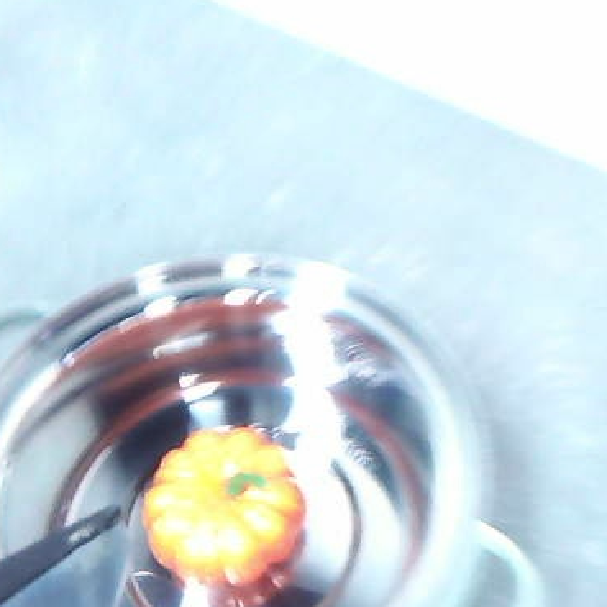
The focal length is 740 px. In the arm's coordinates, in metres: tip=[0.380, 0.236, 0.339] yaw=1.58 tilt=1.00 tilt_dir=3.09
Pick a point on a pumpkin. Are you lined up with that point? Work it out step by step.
Pumpkin: at (223, 506)
Going straight down, the gripper lands: below the picture
Offset right in the picture ≈ -0.057 m
Offset up in the picture ≈ 0.102 m
Picture right, in the arm's axes = (cos(yaw), sin(yaw)) = (cos(1.58), sin(1.58)) = (-0.009, 1.000)
Picture up, in the arm's axes = (-sin(yaw), cos(yaw)) = (-1.000, -0.009)
Move = offset right × picture right + offset up × picture up = -0.057 × (-0.009, 1.000) + 0.102 × (-1.000, -0.009) = (-0.101, -0.058) m
Target = tip + move = (0.380, 0.236) + (-0.101, -0.058) = (0.279, 0.178) m
Length of the move = √((-0.101)² + (-0.058)²) = 0.116 m
Lined up (within 0.02 m)? 0.116 ≥ 0.02, so no
